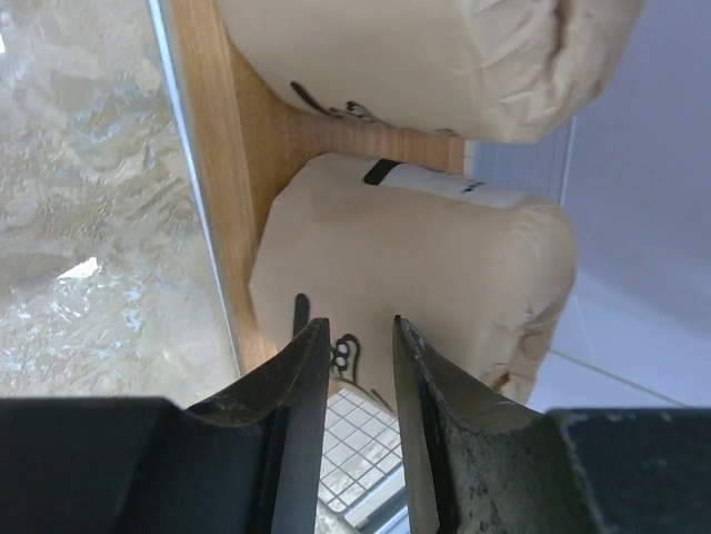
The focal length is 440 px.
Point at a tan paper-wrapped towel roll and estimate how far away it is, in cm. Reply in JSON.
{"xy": [474, 69], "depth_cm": 10.8}
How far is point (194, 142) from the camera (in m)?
0.183
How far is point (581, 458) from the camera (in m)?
0.032
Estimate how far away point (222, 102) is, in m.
0.180
